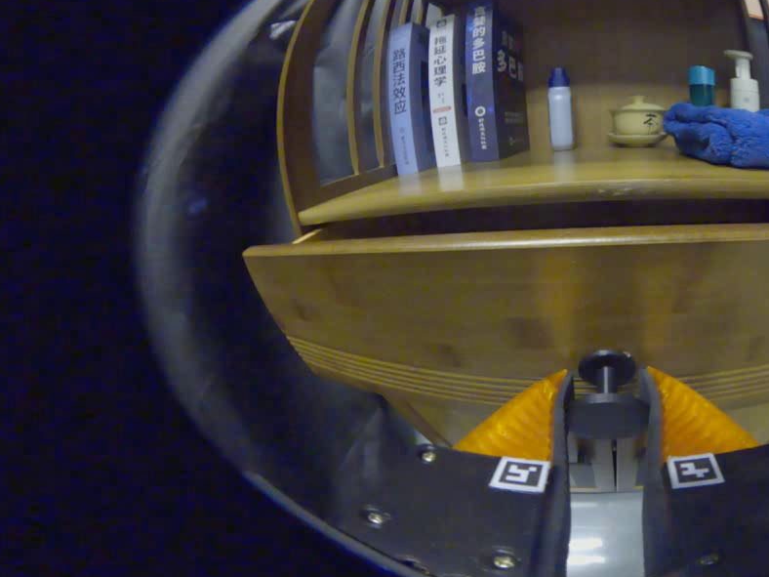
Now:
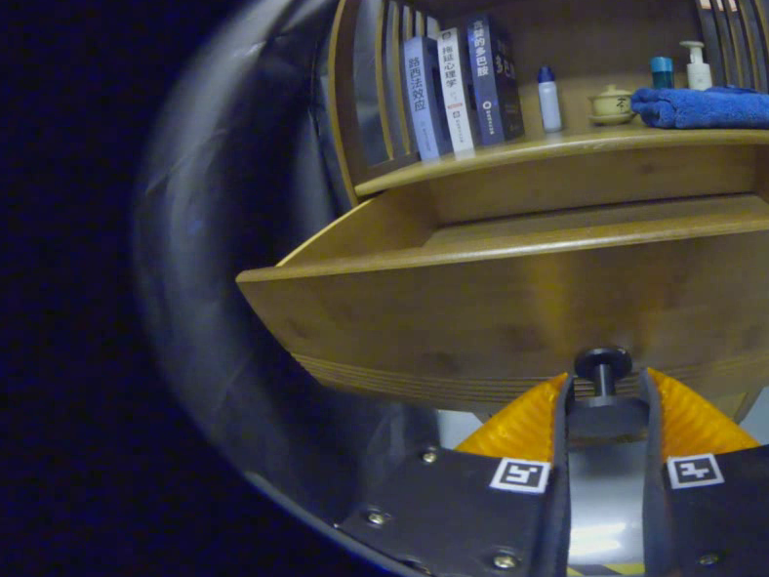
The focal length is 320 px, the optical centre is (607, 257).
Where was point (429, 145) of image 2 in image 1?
[408, 158]
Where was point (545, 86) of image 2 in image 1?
[556, 92]
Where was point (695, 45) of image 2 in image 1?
[742, 56]
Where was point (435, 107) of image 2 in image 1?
[419, 111]
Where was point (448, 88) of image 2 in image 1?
[436, 87]
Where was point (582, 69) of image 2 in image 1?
[603, 75]
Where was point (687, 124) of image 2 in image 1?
[749, 162]
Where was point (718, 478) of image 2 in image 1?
on the gripper
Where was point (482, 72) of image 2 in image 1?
[478, 69]
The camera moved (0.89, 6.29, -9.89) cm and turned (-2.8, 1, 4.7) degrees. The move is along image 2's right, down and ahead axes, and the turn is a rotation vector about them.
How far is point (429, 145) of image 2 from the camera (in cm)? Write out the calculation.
In image 1: (408, 158)
Lens distortion: too large to triangulate
Depth by eye ≈ 41.0 cm
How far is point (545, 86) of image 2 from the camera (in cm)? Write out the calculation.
In image 1: (556, 92)
Lens distortion: too large to triangulate
Depth by eye ≈ 45.6 cm
